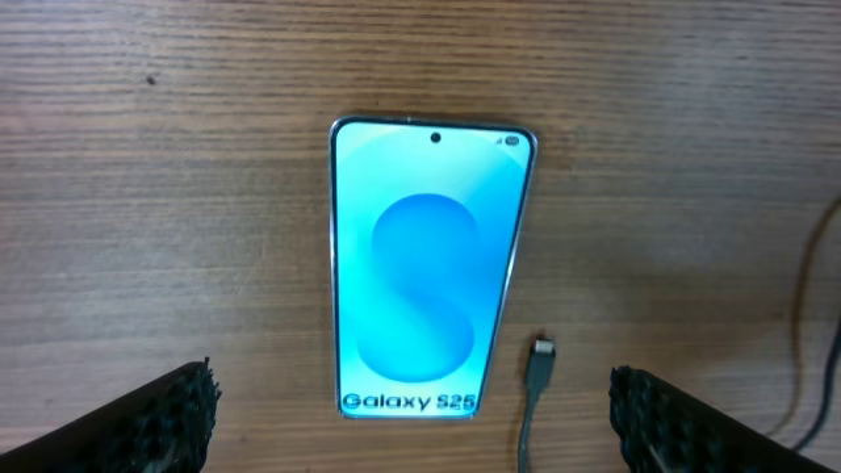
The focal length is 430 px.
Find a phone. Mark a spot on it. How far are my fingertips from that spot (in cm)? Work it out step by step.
Where the fingertips would meet: at (416, 388), depth ≈ 9.5 cm
Phone: at (427, 176), depth ≈ 14.9 cm
Ahead = object depth - fingertip depth = 14.9 - 9.5 = 5.4 cm
Right of the fingertips ≈ 0.3 cm
Down from the fingertips ≈ -5.5 cm
Straight-line distance = √(ahead² + right² + down²) = √(5.4² + 0.3² + (-5.5)²) = 7.7 cm
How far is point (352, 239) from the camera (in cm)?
15.9
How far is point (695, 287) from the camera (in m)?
0.20
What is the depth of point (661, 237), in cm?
18.0
